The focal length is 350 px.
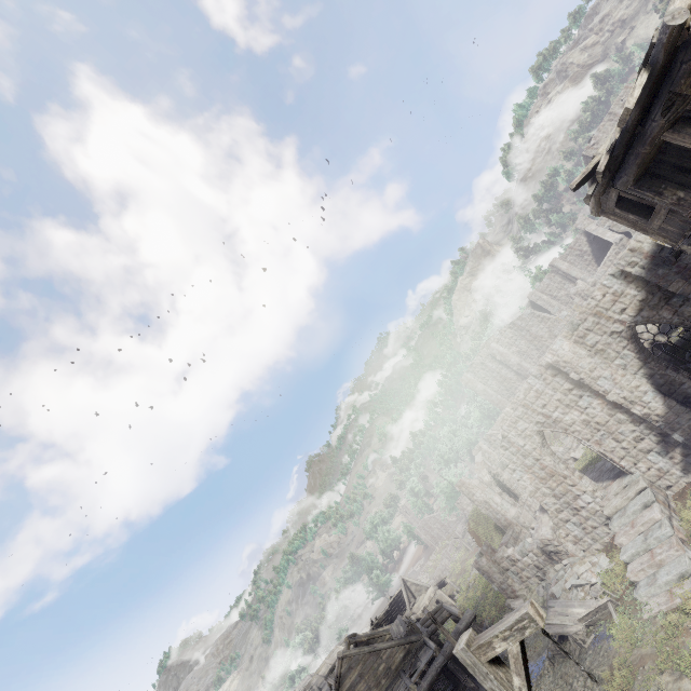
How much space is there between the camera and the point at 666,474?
15203 millimetres

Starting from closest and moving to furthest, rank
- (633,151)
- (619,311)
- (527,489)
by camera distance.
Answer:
(633,151), (619,311), (527,489)

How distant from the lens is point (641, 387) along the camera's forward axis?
582 inches

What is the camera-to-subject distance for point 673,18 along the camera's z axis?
543 cm

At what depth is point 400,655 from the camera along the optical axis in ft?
70.9

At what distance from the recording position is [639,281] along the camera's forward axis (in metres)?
14.3

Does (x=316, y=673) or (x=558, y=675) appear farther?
(x=316, y=673)

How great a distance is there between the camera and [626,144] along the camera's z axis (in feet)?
26.1

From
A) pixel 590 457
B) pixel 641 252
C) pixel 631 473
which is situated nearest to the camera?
pixel 641 252

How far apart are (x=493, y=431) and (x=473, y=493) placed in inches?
259

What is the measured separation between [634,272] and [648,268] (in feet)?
1.45

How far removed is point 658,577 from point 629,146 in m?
14.9

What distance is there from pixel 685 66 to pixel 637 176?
333cm

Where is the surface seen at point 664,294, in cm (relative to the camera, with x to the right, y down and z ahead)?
(1283, -206, 1390)

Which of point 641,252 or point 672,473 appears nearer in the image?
point 641,252

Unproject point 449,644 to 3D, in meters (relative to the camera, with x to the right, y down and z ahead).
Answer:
(6.06, 17.38, 20.11)

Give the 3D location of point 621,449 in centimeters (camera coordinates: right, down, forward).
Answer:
(1282, 484, 1606)

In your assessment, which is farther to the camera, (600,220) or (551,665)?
(600,220)

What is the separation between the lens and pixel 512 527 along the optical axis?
25016 mm

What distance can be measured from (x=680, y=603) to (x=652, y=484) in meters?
5.29

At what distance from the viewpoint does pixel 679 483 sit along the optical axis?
1498 cm

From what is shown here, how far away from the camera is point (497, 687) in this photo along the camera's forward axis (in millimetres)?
4289

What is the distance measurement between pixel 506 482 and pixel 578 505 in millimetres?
11599
